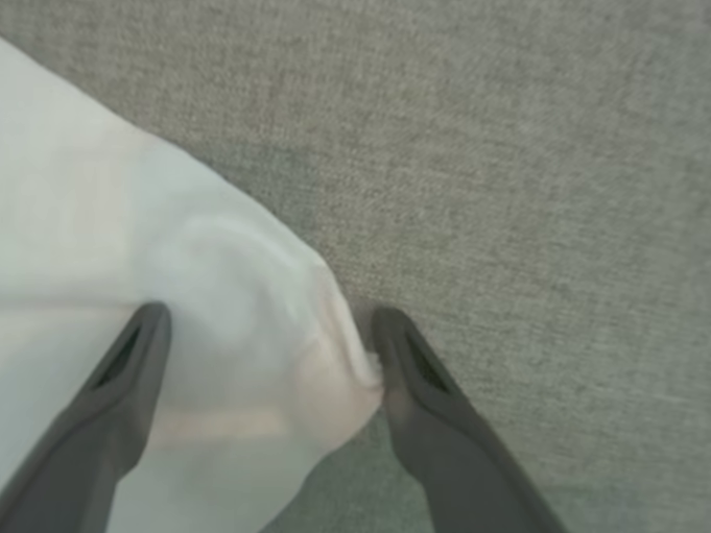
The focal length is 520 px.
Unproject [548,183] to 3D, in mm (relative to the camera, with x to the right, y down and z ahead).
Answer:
(35, -16, 106)

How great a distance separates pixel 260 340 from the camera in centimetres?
9.6

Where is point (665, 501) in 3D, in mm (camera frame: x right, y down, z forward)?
(66, 51, 122)

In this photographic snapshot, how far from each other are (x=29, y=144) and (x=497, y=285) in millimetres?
91

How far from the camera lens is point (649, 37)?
10.7 cm

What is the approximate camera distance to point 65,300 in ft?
0.290

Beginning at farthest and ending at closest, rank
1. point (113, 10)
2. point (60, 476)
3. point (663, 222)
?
point (663, 222) → point (113, 10) → point (60, 476)

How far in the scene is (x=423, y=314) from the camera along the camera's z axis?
104 millimetres

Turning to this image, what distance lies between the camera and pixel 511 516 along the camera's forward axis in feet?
0.221

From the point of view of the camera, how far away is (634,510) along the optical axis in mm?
121

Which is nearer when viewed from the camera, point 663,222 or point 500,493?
point 500,493

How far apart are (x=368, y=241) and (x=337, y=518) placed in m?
0.057

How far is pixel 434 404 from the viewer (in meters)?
0.083

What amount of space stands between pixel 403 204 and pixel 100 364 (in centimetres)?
6.2

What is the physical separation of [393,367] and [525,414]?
0.036 meters

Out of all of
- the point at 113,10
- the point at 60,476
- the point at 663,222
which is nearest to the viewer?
the point at 60,476

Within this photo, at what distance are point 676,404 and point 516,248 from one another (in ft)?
0.161

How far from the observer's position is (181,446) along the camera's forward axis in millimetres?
96

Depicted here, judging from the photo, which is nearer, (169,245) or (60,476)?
(60,476)

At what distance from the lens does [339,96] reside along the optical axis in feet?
0.310

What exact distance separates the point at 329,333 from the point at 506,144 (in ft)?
0.158

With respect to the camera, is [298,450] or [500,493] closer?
[500,493]

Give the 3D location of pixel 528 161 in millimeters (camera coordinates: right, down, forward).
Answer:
(32, -20, 104)
